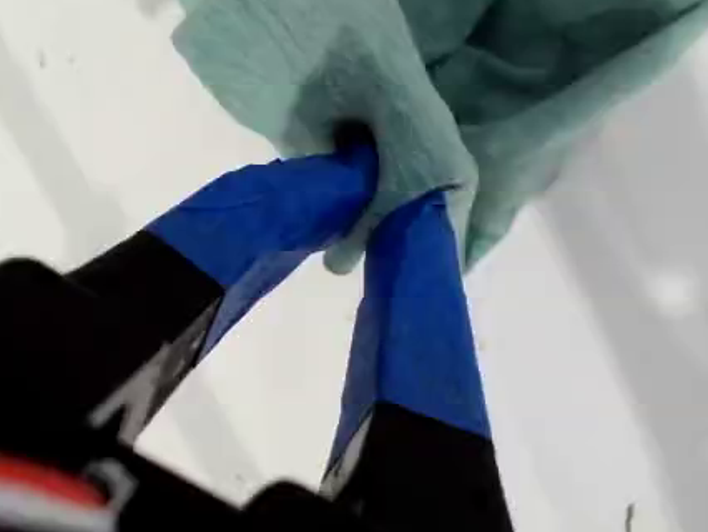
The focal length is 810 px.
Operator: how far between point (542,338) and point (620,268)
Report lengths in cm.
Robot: 3.8 cm.
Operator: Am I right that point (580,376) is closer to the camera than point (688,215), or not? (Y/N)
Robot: N.
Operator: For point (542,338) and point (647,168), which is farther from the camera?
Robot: Point (542,338).
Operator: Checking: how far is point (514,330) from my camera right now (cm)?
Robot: 27.1 cm.
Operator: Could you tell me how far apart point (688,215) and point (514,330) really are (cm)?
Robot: 7.0 cm.
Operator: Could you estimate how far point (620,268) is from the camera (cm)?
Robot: 24.2 cm.
